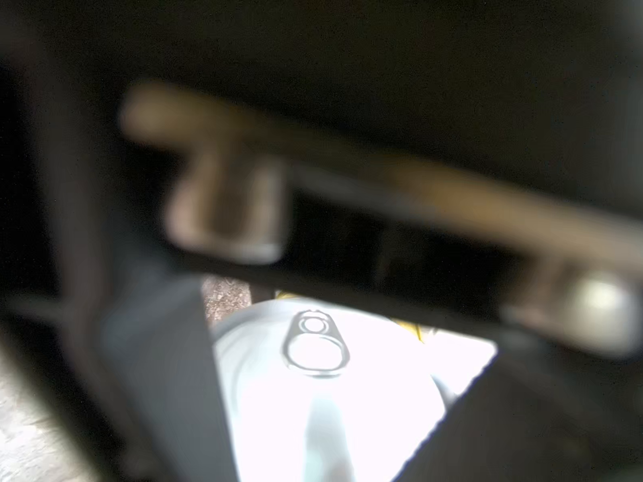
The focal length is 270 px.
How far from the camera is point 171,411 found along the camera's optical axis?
30 millimetres

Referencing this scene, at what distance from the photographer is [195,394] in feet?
0.108

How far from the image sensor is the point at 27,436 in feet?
0.611

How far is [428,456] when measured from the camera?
0.041m

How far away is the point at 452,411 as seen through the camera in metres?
0.030

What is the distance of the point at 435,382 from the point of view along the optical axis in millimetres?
107

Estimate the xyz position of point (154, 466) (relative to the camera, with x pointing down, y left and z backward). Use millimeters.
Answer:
(33, 26, -40)

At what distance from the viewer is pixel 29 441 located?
7.25 inches

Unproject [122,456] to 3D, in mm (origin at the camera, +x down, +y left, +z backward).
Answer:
(23, 22, -29)

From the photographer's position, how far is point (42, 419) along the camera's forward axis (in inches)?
7.64

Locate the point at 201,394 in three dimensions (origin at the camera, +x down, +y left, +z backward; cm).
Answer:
(1.9, 1.5, -3.4)

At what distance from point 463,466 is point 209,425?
1.25 inches

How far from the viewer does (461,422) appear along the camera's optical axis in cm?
2.9
